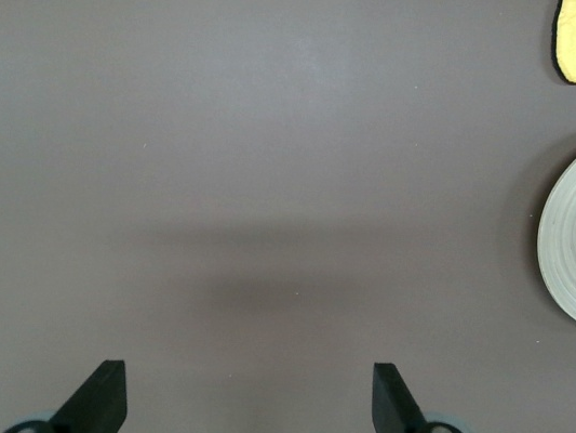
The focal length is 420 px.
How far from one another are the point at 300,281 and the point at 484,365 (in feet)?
0.99

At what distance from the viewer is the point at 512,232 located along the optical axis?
1.932 feet

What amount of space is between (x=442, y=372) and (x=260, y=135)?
43.6 cm

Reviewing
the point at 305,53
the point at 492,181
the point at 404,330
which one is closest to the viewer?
the point at 305,53

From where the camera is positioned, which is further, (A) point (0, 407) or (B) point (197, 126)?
(A) point (0, 407)

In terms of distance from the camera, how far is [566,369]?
62.9 cm

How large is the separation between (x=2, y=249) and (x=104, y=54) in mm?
310

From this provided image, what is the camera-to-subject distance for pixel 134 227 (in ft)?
1.90

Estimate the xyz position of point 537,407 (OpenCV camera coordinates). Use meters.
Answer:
(0.377, 0.288, 0.639)

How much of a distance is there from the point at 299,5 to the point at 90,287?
480 mm

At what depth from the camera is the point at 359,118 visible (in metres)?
0.56

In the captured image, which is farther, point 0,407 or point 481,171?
point 0,407

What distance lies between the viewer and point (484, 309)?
0.61 metres

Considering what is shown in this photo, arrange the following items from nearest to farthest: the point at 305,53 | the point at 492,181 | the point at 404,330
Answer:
the point at 305,53
the point at 492,181
the point at 404,330

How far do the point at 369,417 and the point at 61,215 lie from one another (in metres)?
0.54

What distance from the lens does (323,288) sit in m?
0.60

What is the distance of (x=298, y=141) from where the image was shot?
559mm

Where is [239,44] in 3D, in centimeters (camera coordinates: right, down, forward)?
(-6.3, -22.1, 53.5)

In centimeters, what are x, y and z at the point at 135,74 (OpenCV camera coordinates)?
(-20.0, -18.6, 54.0)

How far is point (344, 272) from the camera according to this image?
0.59m

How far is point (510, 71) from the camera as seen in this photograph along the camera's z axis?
1.799ft

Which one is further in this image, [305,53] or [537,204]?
[537,204]

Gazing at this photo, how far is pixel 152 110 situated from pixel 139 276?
23.1 centimetres
